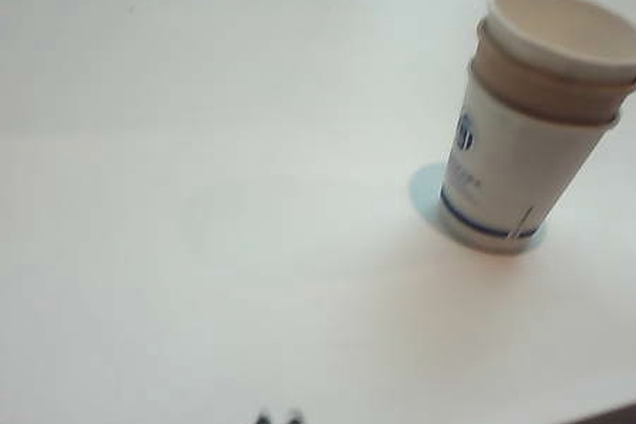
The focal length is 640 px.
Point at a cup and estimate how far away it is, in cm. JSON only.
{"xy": [554, 69], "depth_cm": 25.9}
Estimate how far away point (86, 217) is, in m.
0.294
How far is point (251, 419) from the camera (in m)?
0.230
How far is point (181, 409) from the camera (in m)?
0.228
